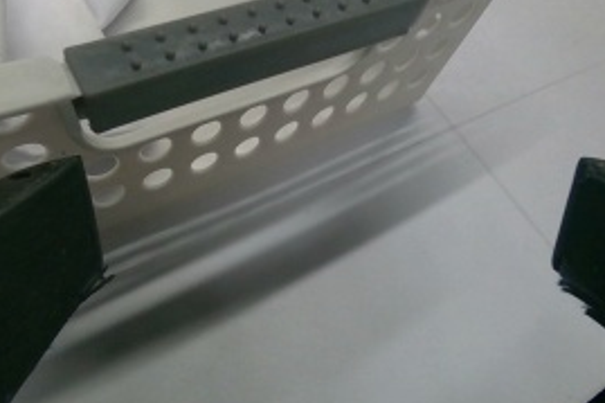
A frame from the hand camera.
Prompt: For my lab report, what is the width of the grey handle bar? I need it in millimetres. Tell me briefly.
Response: Best guess: 14mm.

